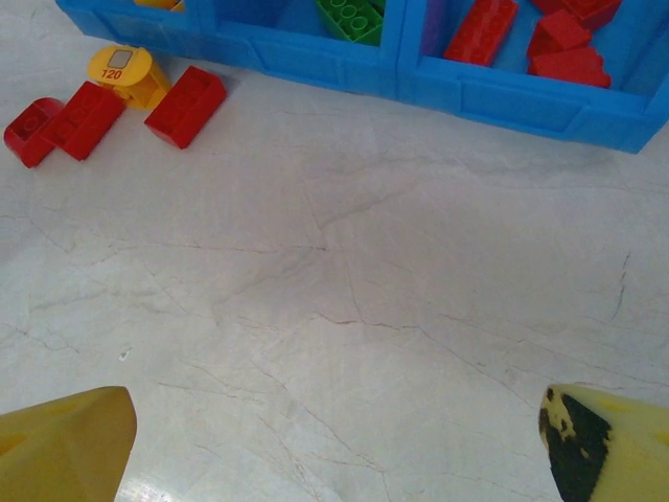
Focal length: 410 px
Question: Hey, can you tell me whether the yellow lego at <123, 68> is to the left of the gripper? Reply YES or NO.
Answer: YES

Question: Relative to the red lego at <191, 101>, how far left/right, up/down and forward/back is the yellow lego at <123, 68>, using the camera's directions?
Answer: left 2.4 inches / up 1.3 inches / forward 0.4 inches

